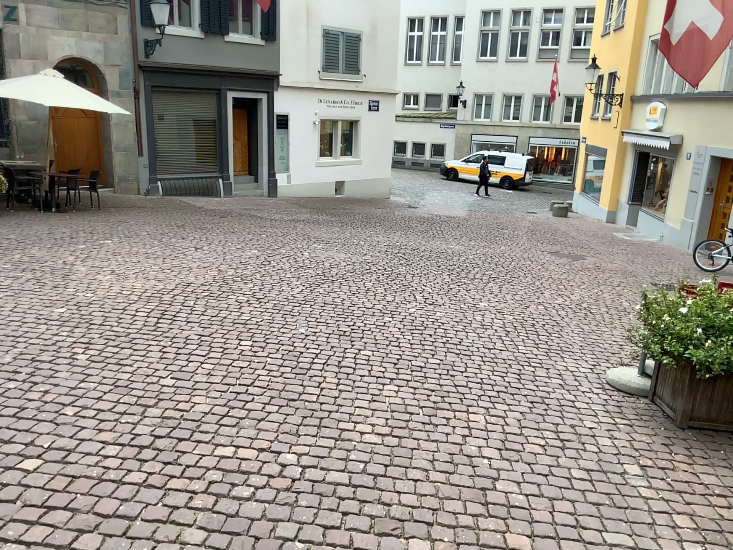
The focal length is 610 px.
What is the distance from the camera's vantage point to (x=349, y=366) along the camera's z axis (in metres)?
4.33

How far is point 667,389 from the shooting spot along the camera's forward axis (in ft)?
13.3

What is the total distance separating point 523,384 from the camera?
4.32 meters

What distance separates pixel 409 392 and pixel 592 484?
1303mm

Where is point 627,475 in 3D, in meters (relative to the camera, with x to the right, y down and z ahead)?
(1.35, 1.01, 3.09)

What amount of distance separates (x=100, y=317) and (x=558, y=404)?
3.56m

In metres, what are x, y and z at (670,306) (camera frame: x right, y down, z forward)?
(2.01, 0.20, 3.97)

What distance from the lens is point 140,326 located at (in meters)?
4.79

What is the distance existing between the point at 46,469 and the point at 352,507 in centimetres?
135

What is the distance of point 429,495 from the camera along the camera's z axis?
273 centimetres

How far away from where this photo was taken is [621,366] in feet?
15.8

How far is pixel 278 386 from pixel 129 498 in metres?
1.43

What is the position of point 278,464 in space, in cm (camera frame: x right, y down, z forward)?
(-39, 89, 289)

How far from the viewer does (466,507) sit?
8.77ft

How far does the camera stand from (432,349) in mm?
4902

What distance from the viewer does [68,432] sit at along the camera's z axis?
301cm

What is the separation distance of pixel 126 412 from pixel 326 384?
1242 mm
